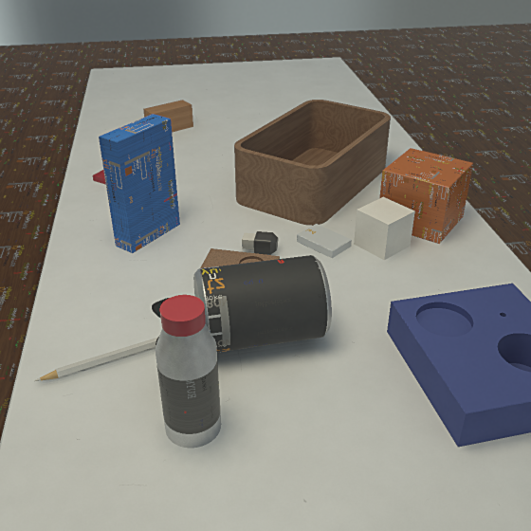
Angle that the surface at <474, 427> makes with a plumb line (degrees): 0
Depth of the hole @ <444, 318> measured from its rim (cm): 0.7
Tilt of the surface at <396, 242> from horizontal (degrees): 90
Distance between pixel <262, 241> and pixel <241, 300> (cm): 17.4
